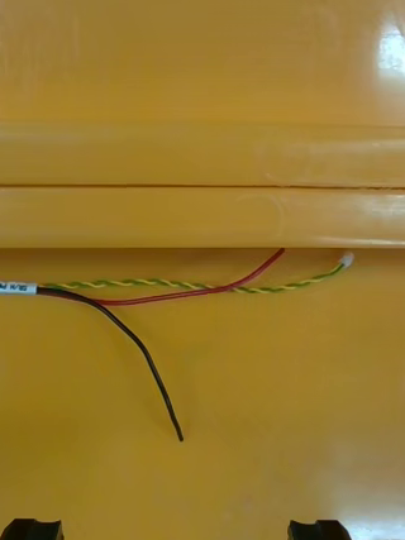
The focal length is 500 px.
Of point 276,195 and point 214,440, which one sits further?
point 214,440

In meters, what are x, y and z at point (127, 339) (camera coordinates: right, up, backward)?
(-0.030, -0.027, -0.195)

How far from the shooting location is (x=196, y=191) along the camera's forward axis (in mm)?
125

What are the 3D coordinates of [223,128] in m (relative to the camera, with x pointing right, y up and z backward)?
(0.005, 0.035, -0.126)

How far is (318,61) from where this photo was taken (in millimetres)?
187

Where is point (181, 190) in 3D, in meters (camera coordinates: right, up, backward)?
(-0.005, 0.020, -0.125)

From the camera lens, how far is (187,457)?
0.672ft

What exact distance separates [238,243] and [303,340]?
0.286 feet

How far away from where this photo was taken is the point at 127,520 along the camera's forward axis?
0.677ft

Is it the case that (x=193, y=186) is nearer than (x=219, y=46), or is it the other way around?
(x=193, y=186)

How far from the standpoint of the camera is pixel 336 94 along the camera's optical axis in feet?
0.621

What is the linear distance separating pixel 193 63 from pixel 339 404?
0.477 feet

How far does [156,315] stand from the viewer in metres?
0.195

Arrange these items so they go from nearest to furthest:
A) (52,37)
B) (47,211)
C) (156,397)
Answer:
(47,211) → (52,37) → (156,397)

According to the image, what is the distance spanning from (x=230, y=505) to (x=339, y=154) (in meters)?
0.155

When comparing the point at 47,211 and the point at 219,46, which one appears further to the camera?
the point at 219,46

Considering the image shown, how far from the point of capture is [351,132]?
0.130m

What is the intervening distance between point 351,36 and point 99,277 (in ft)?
0.421

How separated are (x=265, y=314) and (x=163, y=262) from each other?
45 millimetres

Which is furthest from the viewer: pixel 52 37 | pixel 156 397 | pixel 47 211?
pixel 156 397

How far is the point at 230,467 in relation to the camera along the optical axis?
0.681 ft

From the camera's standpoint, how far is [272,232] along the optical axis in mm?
129

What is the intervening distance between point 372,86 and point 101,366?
0.484 ft
